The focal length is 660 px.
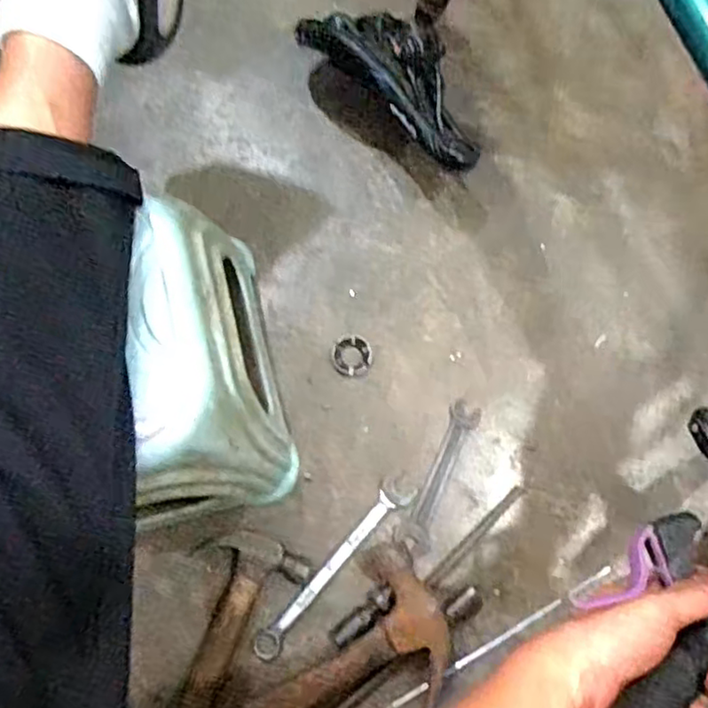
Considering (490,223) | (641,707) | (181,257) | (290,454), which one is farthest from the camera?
(490,223)

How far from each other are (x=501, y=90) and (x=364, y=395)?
0.39m

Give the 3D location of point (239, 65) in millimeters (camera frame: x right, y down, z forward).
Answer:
(-129, -328, 745)

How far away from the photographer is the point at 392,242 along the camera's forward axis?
28.13 inches

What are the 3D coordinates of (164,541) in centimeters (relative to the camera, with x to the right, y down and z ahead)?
(-17.6, 17.4, 61.0)

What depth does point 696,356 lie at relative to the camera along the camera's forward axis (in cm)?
69.1

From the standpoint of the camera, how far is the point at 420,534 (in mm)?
634

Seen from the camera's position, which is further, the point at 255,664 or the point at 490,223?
the point at 490,223

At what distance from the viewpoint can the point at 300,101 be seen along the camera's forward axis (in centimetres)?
74.2

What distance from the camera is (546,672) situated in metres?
0.39

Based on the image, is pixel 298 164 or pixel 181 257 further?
pixel 298 164

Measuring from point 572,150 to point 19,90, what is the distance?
22.18 inches

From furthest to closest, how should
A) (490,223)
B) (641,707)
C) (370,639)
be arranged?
(490,223) > (370,639) > (641,707)

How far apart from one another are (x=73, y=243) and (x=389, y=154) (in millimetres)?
398

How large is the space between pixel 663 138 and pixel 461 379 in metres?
0.36

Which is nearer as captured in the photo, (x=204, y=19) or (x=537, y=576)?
(x=537, y=576)

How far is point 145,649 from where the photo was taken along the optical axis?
603 millimetres

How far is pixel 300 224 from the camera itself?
725 mm

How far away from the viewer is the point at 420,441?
662 millimetres

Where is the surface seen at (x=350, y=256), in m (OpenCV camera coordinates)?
(-0.003, -0.106, 0.714)

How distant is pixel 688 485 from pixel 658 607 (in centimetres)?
28.6

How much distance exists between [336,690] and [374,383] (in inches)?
11.23

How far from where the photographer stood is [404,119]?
0.67m
